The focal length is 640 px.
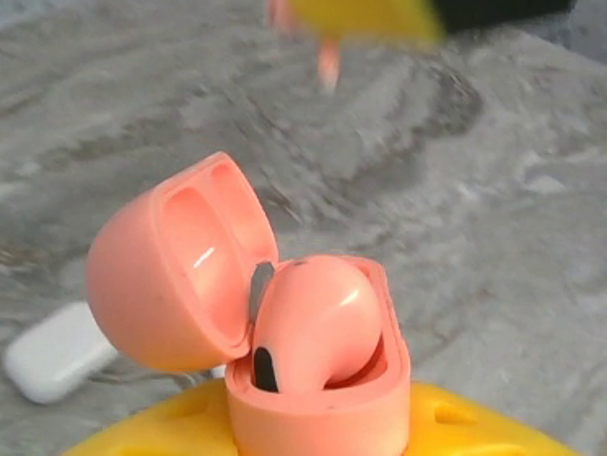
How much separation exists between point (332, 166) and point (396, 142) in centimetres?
6.6

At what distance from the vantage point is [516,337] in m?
0.409

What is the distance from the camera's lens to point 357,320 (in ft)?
0.240

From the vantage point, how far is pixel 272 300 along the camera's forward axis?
0.075 m

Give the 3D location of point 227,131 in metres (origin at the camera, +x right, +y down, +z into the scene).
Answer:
(-0.064, -0.081, 0.530)

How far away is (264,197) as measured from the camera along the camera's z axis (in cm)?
47.9

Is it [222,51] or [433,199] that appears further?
[222,51]

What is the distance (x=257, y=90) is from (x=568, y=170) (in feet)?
0.912

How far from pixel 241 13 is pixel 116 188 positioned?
0.286 m

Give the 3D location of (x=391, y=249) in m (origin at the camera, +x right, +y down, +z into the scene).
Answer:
(0.062, 0.015, 0.452)

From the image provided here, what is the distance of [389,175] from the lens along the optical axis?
508 mm

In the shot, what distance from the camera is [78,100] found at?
54.3cm

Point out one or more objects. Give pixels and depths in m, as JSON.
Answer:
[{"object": "open coral case", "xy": [313, 448], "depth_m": 0.066}]

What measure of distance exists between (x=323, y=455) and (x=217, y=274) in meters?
0.025

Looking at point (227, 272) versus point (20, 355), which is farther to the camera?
point (20, 355)

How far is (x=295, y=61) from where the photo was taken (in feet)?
2.005

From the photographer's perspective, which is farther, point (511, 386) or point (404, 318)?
point (404, 318)

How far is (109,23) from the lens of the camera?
2.075ft
